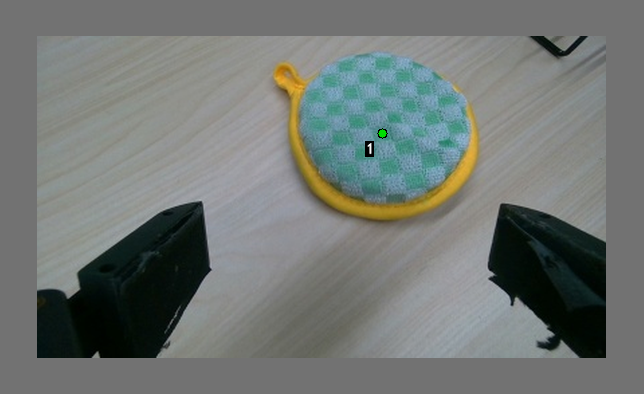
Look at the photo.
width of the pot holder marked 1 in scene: 116 mm
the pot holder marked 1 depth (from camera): 176 mm
